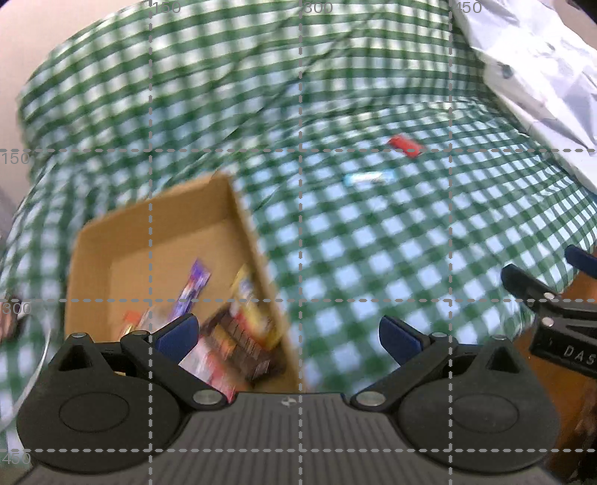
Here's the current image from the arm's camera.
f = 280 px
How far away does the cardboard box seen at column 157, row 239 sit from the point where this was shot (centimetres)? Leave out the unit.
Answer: 45.4
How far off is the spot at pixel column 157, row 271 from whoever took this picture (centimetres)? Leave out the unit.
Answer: 43.1
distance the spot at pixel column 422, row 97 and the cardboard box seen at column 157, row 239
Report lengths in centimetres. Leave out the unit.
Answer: 79.3
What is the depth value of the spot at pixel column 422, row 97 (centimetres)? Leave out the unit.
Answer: 66.7
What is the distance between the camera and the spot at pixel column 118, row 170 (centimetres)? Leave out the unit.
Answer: 56.5
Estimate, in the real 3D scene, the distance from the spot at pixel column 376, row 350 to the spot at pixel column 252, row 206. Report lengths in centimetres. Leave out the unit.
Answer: 34.4
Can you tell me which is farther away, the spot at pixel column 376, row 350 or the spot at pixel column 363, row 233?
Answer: spot at pixel column 363, row 233
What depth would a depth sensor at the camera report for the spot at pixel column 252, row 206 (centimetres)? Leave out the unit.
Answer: 53.2
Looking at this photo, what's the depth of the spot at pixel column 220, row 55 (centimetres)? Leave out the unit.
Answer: 48.9
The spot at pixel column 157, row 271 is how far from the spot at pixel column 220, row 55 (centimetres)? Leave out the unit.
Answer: 47.5
